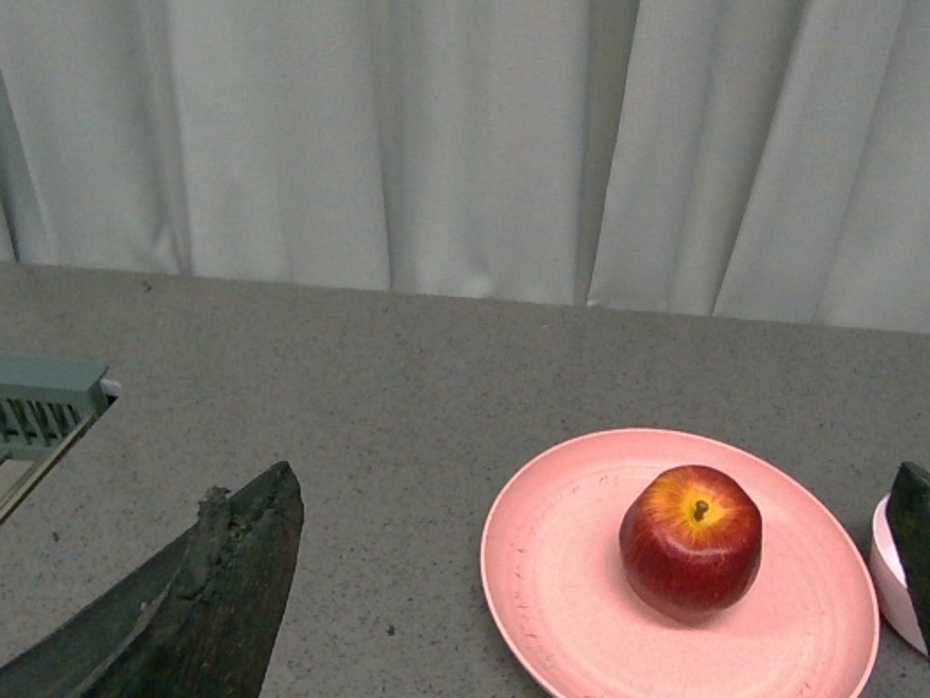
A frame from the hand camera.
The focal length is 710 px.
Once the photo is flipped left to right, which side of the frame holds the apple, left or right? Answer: left
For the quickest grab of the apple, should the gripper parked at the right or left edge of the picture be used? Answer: right
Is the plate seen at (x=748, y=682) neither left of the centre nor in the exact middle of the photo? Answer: yes
